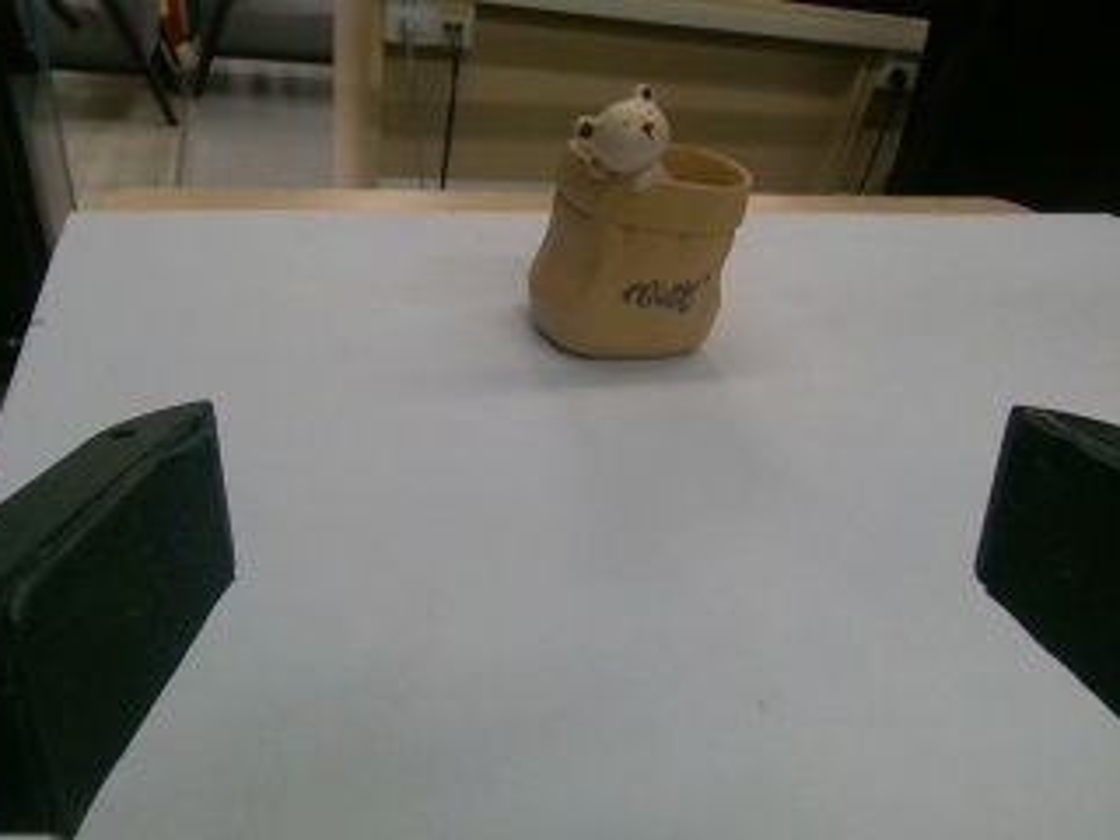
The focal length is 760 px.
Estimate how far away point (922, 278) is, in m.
0.469
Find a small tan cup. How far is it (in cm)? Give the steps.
Pixel: (624, 271)
Endpoints: (549, 227), (718, 273)
Size in pixels = sqrt((718 - 549)^2 + (273 - 227)^2) = 175 px
True size ≈ 7.3 cm
Depth = focal length * true size / size in pixels = 760 * 7.3 / 175 = 31.7 cm
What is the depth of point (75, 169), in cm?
250.8
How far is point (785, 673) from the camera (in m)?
0.201
